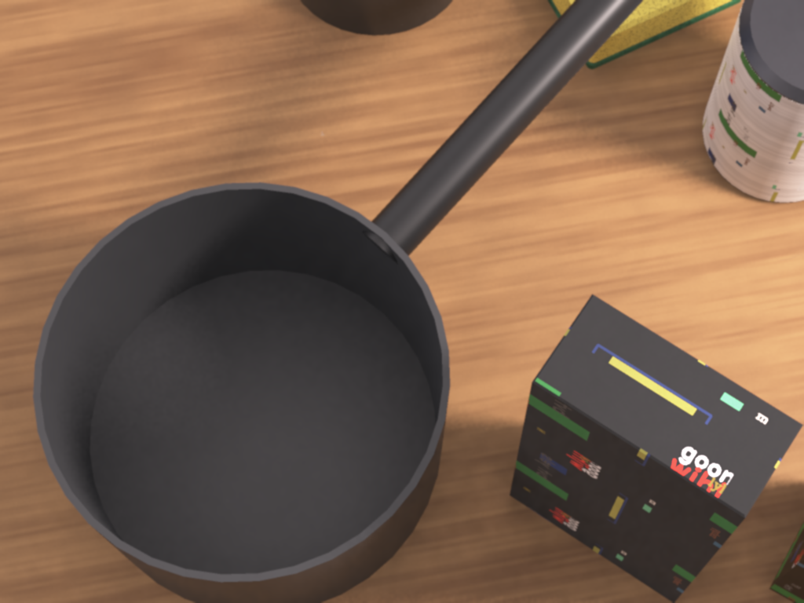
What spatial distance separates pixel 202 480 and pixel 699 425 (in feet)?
0.868

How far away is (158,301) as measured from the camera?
780 mm

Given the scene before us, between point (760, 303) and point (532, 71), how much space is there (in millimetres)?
171

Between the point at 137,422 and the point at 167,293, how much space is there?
0.062 metres

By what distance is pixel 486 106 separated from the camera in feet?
2.312

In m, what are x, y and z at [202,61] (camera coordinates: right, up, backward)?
(-0.099, 0.120, -0.833)

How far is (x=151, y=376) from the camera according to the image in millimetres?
774

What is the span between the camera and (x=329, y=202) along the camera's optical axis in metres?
0.703

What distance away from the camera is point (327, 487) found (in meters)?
0.755

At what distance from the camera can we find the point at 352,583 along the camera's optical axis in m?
0.734

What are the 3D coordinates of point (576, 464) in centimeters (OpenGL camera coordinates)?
(6.7, -6.3, -64.3)

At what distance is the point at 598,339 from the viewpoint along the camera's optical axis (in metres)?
0.593

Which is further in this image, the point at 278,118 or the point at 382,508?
the point at 278,118

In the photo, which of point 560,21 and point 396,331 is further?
point 396,331

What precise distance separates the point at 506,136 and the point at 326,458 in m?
0.171

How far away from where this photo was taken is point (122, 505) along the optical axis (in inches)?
29.67

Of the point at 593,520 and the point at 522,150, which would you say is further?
the point at 522,150
